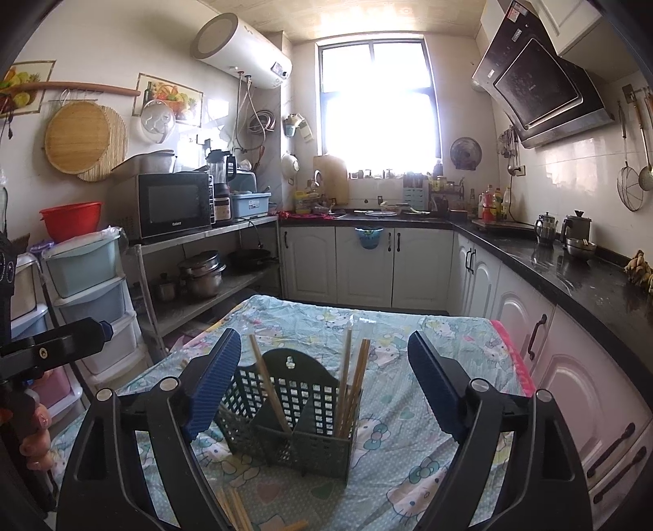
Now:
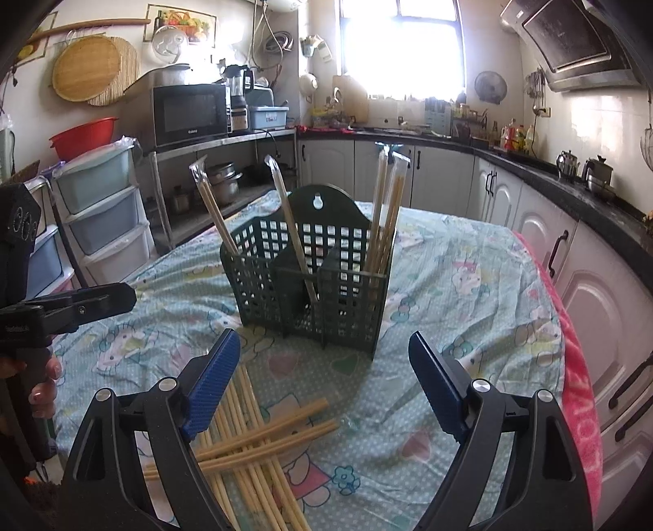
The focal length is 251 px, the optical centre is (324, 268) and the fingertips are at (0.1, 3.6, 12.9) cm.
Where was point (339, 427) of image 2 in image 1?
out of view
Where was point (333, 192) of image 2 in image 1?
[303, 356]
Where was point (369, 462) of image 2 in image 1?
out of view
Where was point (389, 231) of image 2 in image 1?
[356, 388]
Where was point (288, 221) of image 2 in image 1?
[264, 379]
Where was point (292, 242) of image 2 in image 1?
[269, 396]
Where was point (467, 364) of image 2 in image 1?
[431, 484]
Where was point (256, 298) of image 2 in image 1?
[241, 438]
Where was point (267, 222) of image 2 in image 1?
[247, 372]
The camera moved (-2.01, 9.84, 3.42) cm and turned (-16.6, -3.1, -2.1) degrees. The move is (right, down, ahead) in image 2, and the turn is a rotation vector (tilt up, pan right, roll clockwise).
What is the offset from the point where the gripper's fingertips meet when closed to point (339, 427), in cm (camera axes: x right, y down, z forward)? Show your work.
Same point in image 1: out of view, so can't triangulate
Depth by eye ≈ 19.1 cm
Right of the camera ≈ 1.3 cm
Down from the camera ≈ 14.2 cm
From the fingertips = (right, down, depth) − fingertips = (1.3, 14.2, 19.1) − (0.1, 3.6, 12.9) = (1.2, 10.6, 6.2) cm
If I closed now, would that point be between the fingertips? no
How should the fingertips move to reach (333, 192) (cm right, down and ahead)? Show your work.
Same point in image 1: (303, 356)
Lens distortion: too large to triangulate
Depth by eye ≈ 25.8 cm
Right of the camera ≈ 0.9 cm
Down from the camera ≈ -8.1 cm
From the fingertips = (right, down, depth) − fingertips = (0.9, -8.1, 25.8) − (0.1, 3.6, 12.9) = (0.8, -11.7, 12.9) cm
If I closed now, would that point be between the fingertips? no
